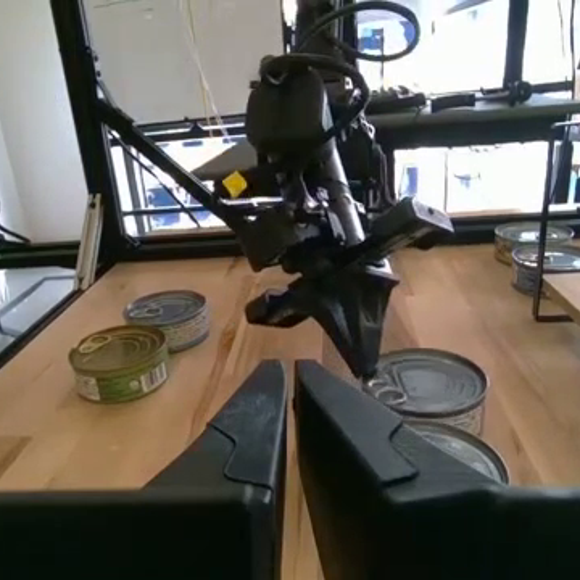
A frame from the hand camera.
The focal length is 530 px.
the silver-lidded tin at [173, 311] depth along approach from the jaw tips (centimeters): 38.9
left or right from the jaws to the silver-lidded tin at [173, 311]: left
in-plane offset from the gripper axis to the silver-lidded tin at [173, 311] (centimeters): left 8.6 / down 14.8
